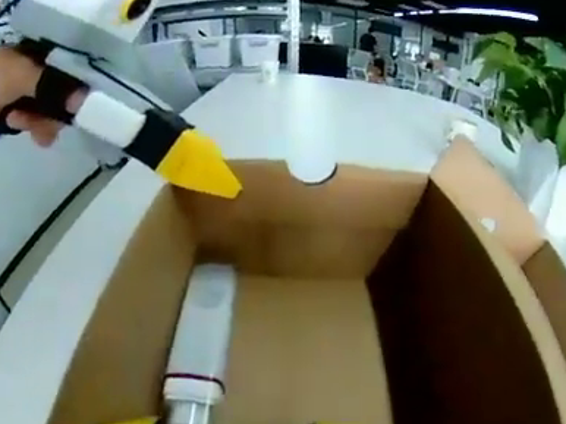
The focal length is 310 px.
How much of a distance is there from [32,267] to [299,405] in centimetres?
166.7

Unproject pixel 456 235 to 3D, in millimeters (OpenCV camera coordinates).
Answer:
(94, 8, 148)

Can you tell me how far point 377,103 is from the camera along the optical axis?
86.8 cm

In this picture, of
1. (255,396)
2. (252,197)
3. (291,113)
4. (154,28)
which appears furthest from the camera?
(154,28)

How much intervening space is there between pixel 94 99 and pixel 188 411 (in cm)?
15.1

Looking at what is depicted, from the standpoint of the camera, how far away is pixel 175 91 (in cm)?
136.6

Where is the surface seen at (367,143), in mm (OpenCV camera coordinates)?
(144, -121, 507)

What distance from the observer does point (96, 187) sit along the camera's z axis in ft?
6.247

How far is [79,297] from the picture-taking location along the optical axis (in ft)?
0.612

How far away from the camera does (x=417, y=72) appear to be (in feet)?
15.779

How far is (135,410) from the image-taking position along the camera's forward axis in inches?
3.88

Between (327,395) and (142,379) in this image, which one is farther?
(327,395)

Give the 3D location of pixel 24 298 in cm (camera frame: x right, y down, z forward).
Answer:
(-20.9, 6.0, 17.9)

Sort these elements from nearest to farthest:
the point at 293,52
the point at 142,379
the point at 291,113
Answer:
the point at 142,379, the point at 291,113, the point at 293,52

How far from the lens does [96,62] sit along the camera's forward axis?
14.9 cm

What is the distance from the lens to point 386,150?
487 millimetres

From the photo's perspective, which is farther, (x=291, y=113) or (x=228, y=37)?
(x=228, y=37)

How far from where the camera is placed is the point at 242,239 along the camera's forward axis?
7.76 inches

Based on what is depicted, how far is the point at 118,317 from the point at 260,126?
47.4 cm

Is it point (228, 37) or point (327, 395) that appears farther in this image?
point (228, 37)

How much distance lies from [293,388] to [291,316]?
0.166ft

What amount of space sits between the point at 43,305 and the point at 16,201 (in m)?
1.610

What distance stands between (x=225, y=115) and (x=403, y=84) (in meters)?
5.406
